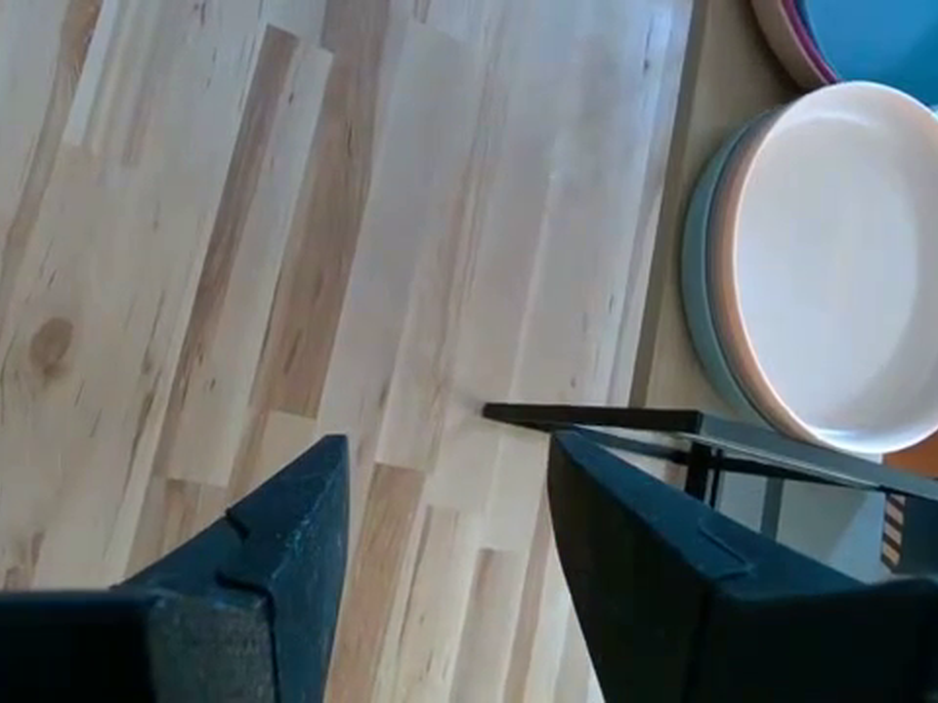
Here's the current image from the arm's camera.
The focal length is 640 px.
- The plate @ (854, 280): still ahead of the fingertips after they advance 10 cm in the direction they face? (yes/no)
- Yes
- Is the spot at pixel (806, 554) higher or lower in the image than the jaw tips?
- In the image, the spot at pixel (806, 554) appears lower than the jaw tips.
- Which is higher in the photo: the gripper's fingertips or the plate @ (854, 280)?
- The plate @ (854, 280) is higher in the photo.
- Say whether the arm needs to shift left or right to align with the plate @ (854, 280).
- Pretty sure it's right.
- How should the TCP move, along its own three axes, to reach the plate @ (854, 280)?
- Move the gripper 23.8 cm to the right, 2.8 cm down and 23.8 cm forward.
